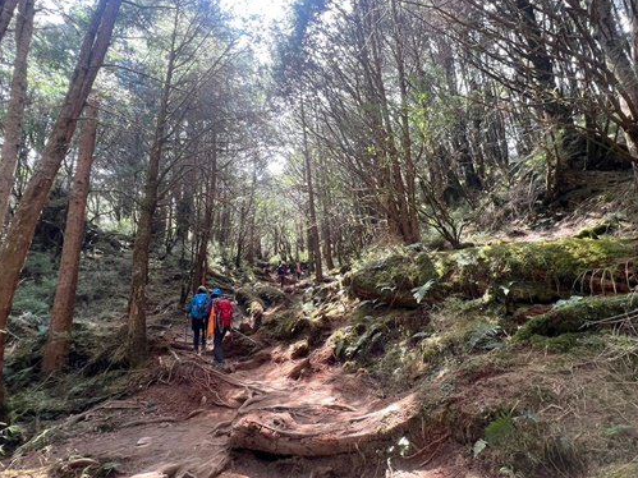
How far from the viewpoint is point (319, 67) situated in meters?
11.9

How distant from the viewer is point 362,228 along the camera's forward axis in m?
15.8

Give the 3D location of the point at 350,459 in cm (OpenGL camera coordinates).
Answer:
(33, -227, -419)

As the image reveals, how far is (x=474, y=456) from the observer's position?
3.29 meters

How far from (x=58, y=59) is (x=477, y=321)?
1160 centimetres

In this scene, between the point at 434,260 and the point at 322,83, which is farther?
the point at 322,83

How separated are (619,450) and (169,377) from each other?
769 cm

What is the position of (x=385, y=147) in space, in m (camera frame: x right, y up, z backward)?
(1.48, 2.02, -8.86)

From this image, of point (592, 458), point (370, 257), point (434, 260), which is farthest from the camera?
point (370, 257)

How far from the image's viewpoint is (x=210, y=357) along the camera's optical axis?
10308 mm

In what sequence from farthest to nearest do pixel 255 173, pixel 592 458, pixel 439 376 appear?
pixel 255 173 > pixel 439 376 > pixel 592 458

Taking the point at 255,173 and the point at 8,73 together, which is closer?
the point at 8,73

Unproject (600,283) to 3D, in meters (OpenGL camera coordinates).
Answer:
(3.32, -0.52, -4.64)

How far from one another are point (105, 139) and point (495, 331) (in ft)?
55.7

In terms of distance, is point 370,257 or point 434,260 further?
point 370,257

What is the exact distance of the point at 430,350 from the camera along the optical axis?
18.6 feet

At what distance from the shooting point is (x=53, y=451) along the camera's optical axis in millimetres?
5661

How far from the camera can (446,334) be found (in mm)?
5725

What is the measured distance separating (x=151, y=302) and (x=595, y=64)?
16.4m

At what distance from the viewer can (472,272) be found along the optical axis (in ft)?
21.2

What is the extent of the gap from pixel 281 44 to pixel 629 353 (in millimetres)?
12221

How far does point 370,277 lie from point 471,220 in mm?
4228

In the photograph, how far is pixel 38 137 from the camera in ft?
55.9
